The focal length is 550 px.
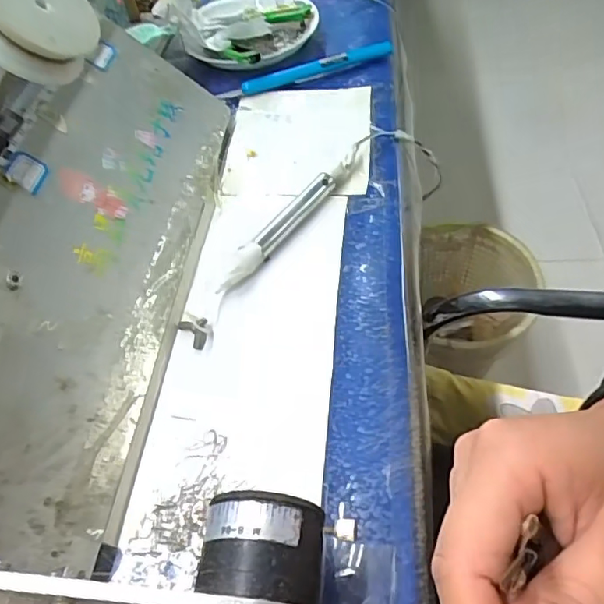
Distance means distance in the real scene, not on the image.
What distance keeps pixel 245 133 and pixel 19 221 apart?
8.01 inches

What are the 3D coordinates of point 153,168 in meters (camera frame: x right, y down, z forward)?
(-0.099, -0.089, 0.365)

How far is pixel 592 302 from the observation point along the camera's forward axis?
0.439 metres

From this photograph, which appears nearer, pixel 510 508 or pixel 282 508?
pixel 510 508

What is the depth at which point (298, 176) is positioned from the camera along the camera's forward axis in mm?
405

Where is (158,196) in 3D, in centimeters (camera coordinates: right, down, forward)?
(-9.4, -7.0, 35.9)

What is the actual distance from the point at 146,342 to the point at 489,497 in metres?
0.205

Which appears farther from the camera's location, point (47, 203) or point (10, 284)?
point (47, 203)

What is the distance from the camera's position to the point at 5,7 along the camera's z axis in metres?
0.215

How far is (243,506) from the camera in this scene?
20.5 centimetres

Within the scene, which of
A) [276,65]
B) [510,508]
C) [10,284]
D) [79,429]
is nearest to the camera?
[510,508]

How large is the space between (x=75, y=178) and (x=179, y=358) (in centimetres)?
12.2

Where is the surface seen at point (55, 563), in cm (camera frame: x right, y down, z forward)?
(-10.5, 11.2, 23.8)

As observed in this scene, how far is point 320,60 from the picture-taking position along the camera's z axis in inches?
18.87

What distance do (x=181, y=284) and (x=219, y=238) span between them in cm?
5.4

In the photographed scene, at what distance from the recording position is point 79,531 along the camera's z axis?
0.248 m

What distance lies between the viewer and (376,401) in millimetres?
294

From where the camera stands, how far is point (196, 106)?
1.385ft

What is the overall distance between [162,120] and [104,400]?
0.210 m

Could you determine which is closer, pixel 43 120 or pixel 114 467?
pixel 114 467

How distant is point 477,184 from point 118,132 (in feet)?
4.820

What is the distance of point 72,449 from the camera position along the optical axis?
261 millimetres

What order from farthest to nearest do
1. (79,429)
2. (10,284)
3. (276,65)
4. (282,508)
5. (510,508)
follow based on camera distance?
(276,65) → (79,429) → (10,284) → (282,508) → (510,508)
